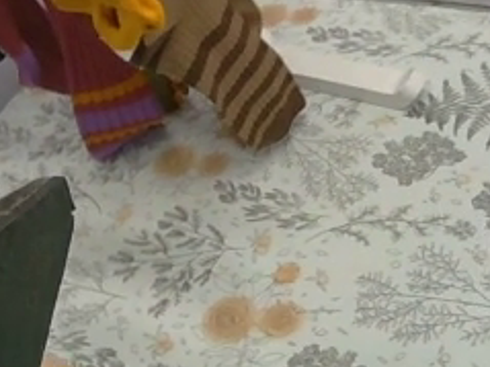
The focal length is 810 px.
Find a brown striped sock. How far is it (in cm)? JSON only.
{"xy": [212, 50], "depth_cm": 56.3}
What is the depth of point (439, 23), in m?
0.769
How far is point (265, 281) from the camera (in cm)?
61.3
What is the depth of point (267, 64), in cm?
61.1
